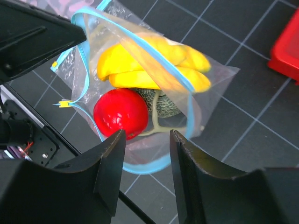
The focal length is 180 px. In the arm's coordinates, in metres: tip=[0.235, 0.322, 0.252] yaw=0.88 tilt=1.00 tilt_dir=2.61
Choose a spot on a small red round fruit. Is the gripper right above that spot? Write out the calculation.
Small red round fruit: at (120, 112)
Going straight down, the gripper lands at: (175, 133)
Offset right in the picture ≈ -0.052 m
Offset up in the picture ≈ 0.027 m
Picture right, in the arm's axes = (cos(yaw), sin(yaw)) = (cos(0.88), sin(0.88)) = (0.637, 0.771)
Picture up, in the arm's axes = (-sin(yaw), cos(yaw)) = (-0.771, 0.637)
Move = offset right · picture right + offset up · picture up = -0.052 · (0.637, 0.771) + 0.027 · (-0.771, 0.637) = (-0.054, -0.023) m
Goal = tip + move = (0.235, 0.322) + (-0.054, -0.023) = (0.181, 0.299) m
Distance to move = √((-0.054)² + (-0.023)²) = 0.059 m
Lined up (within 0.02 m)? 0.059 ≥ 0.02, so no
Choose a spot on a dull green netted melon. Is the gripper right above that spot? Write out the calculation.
Dull green netted melon: at (161, 104)
Going straight down, the gripper lands at: (175, 133)
Offset right in the picture ≈ -0.011 m
Offset up in the picture ≈ 0.044 m
Picture right, in the arm's axes = (cos(yaw), sin(yaw)) = (cos(0.88), sin(0.88)) = (0.637, 0.771)
Picture up, in the arm's axes = (-sin(yaw), cos(yaw)) = (-0.771, 0.637)
Move = offset right · picture right + offset up · picture up = -0.011 · (0.637, 0.771) + 0.044 · (-0.771, 0.637) = (-0.041, 0.020) m
Goal = tip + move = (0.235, 0.322) + (-0.041, 0.020) = (0.194, 0.342) m
Distance to move = √((-0.041)² + 0.020²) = 0.046 m
Lined up (within 0.02 m)? 0.046 ≥ 0.02, so no
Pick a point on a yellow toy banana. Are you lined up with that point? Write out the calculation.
Yellow toy banana: at (149, 65)
Going straight down, the gripper lands at: (175, 133)
Offset right in the picture ≈ -0.005 m
Offset up in the picture ≈ 0.069 m
Picture right, in the arm's axes = (cos(yaw), sin(yaw)) = (cos(0.88), sin(0.88)) = (0.637, 0.771)
Picture up, in the arm's axes = (-sin(yaw), cos(yaw)) = (-0.771, 0.637)
Move = offset right · picture right + offset up · picture up = -0.005 · (0.637, 0.771) + 0.069 · (-0.771, 0.637) = (-0.056, 0.040) m
Goal = tip + move = (0.235, 0.322) + (-0.056, 0.040) = (0.179, 0.362) m
Distance to move = √((-0.056)² + 0.040²) = 0.069 m
Lined up (within 0.02 m)? 0.069 ≥ 0.02, so no
